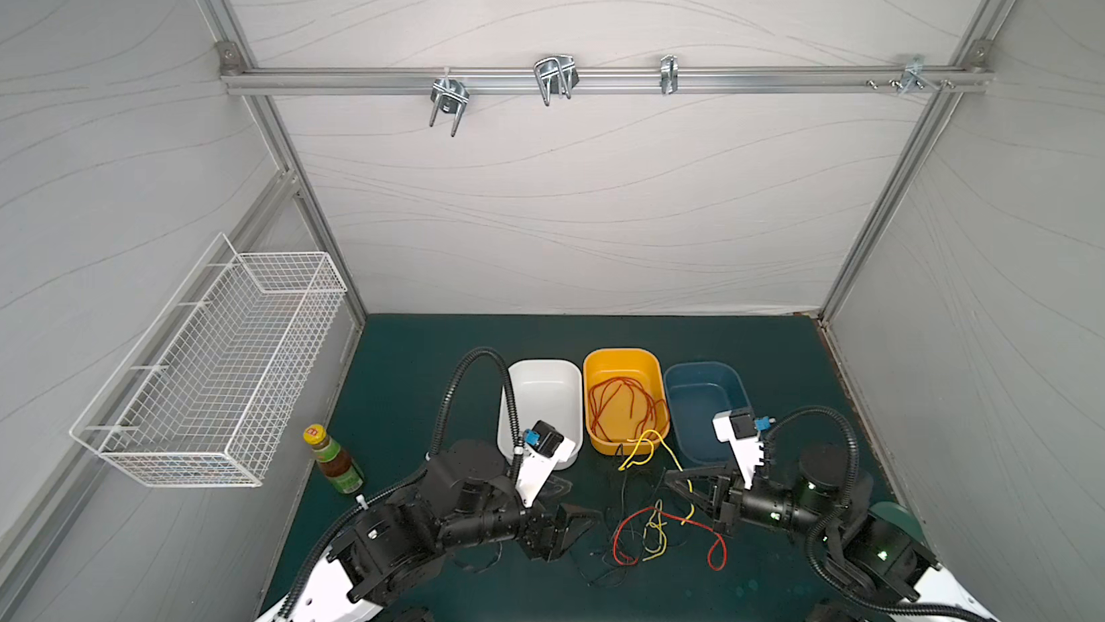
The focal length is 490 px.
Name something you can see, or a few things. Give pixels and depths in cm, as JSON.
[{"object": "white wire basket", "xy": [210, 387], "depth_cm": 69.7}, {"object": "aluminium crossbar rail", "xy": [534, 78], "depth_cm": 68.5}, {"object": "metal clamp small", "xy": [668, 76], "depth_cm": 80.3}, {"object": "sauce bottle yellow cap", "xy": [333, 463], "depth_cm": 84.0}, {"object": "metal bracket", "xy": [912, 74], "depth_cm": 78.3}]
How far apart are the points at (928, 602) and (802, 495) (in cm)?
14.5
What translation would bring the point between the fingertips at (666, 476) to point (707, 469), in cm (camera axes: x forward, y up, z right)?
-2.6, 1.6, 4.8
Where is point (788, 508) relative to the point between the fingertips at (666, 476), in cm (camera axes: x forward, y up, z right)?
-8.5, -1.7, 12.7
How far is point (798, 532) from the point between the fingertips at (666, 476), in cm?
16.9
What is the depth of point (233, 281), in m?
0.760
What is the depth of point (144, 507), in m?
0.625
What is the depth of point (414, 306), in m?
1.240
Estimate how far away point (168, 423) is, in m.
0.636
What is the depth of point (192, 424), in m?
0.658
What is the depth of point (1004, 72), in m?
0.788
